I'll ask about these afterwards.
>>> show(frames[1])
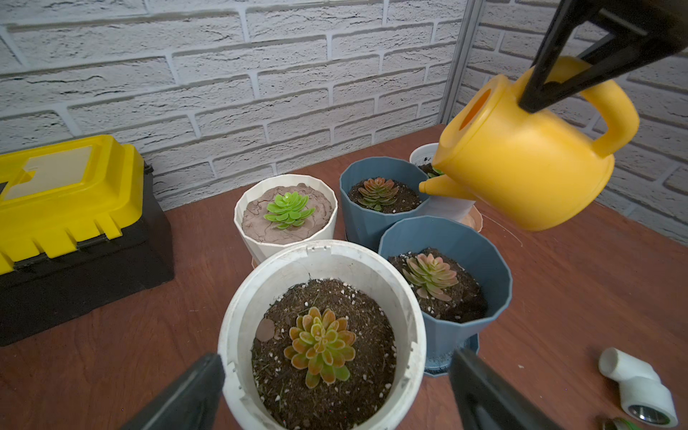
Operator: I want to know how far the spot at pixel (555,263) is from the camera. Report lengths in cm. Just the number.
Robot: 40.8
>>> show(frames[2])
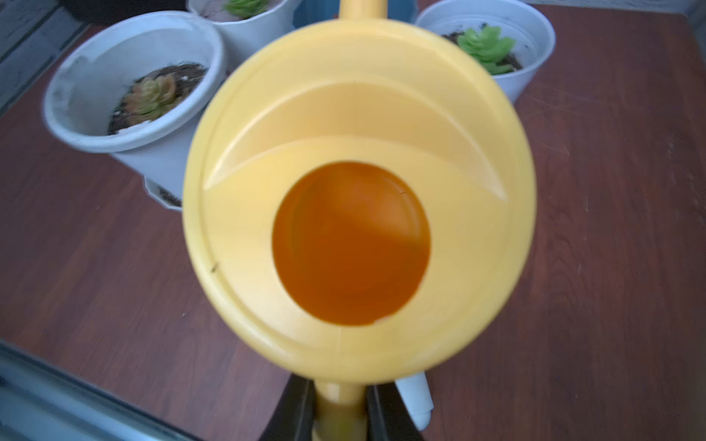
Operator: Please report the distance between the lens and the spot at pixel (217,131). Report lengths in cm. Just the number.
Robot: 6.4
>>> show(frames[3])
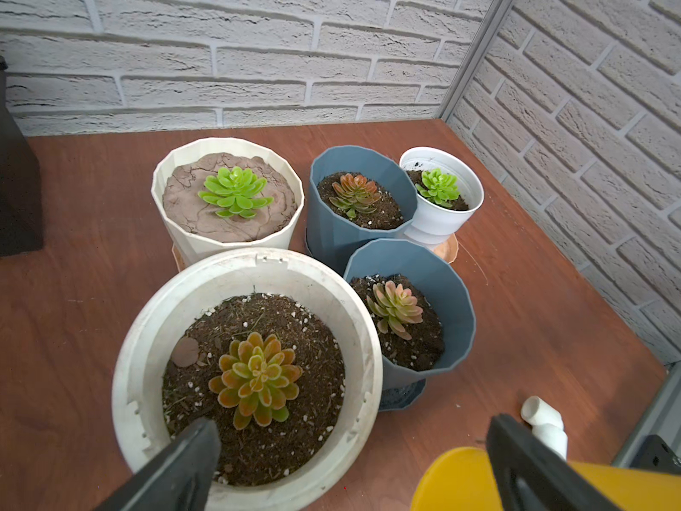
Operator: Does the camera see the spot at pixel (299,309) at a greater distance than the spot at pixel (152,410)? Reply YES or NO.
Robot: YES
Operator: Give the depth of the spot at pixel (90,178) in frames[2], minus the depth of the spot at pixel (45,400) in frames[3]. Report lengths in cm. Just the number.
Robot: 10.9
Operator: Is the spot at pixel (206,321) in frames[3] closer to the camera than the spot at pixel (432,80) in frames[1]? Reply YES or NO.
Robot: YES
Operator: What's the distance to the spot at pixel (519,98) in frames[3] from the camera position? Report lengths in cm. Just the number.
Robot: 63.1
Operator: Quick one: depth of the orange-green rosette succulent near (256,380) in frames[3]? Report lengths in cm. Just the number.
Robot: 20.6
